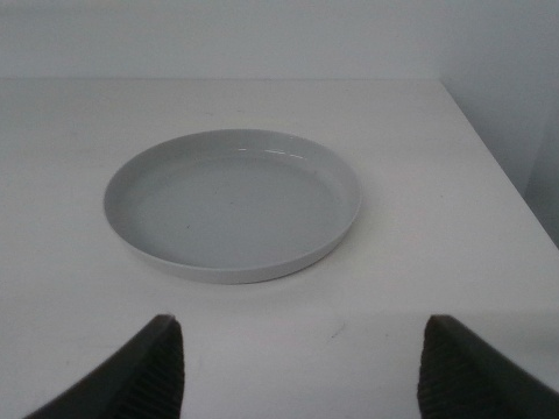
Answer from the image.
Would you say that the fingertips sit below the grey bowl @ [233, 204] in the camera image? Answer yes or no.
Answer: yes
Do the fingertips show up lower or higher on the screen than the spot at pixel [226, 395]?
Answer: higher
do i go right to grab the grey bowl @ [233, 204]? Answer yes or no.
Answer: no
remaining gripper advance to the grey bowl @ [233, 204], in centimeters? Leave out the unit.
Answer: 28.3
